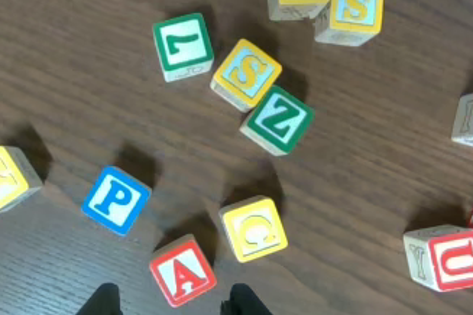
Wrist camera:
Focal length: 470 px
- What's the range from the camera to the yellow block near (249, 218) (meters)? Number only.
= 0.266
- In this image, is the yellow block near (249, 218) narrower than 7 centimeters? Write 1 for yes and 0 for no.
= 1
